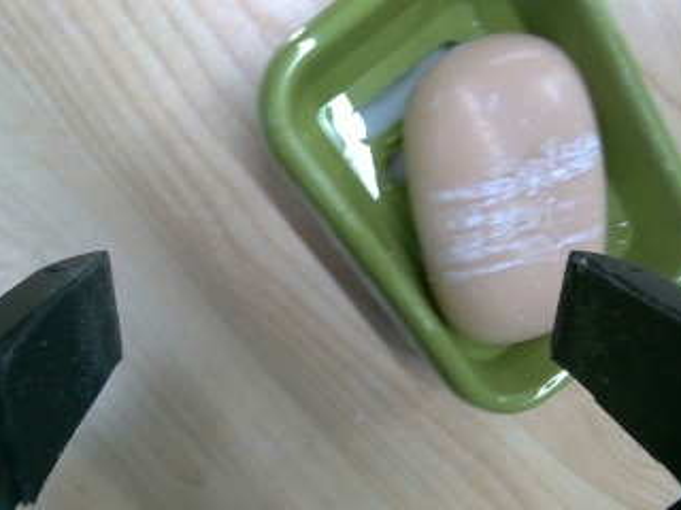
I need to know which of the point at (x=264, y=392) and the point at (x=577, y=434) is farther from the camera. point at (x=577, y=434)
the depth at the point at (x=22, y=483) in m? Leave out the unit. 0.058
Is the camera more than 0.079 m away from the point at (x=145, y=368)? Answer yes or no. Yes
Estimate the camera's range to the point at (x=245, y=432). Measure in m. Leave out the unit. 0.168
